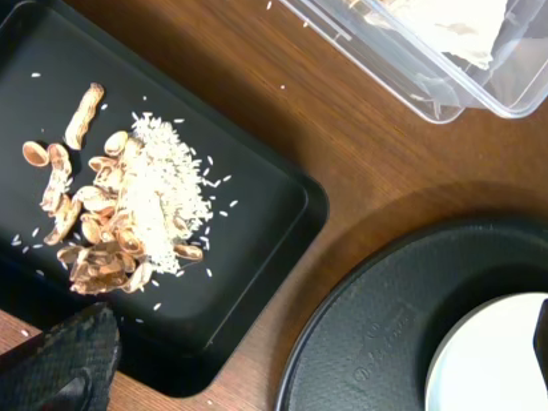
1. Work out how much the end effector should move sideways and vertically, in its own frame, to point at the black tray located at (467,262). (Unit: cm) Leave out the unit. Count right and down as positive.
[12.1, 16.8]
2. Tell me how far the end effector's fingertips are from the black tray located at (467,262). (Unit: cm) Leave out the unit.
31.5
